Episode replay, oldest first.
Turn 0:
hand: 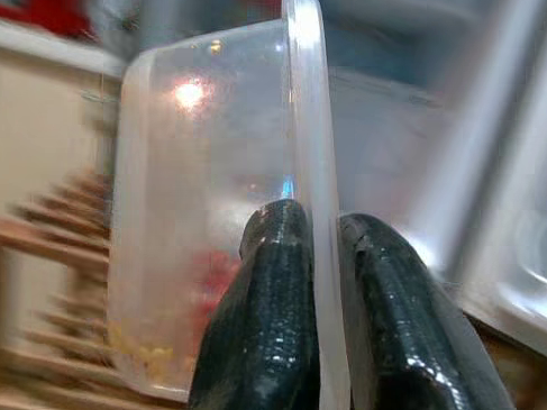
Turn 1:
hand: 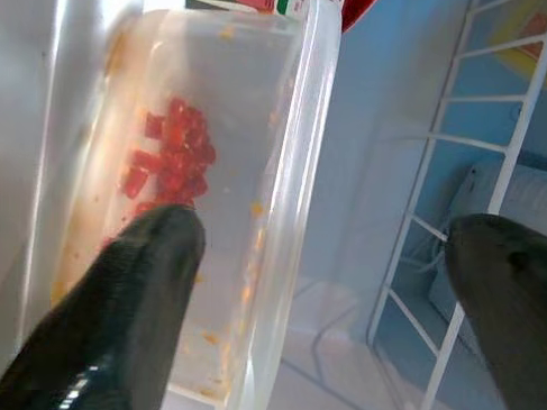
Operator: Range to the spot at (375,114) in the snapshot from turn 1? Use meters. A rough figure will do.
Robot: 0.34 meters
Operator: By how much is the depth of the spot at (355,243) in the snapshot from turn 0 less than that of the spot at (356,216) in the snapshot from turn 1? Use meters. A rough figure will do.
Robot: 0.28 meters
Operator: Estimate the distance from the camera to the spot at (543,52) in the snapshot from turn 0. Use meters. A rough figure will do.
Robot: 0.44 meters
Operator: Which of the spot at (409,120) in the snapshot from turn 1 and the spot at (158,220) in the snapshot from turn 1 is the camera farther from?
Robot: the spot at (409,120) in the snapshot from turn 1
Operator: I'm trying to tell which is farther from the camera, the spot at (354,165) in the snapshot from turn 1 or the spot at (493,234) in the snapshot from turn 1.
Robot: the spot at (354,165) in the snapshot from turn 1
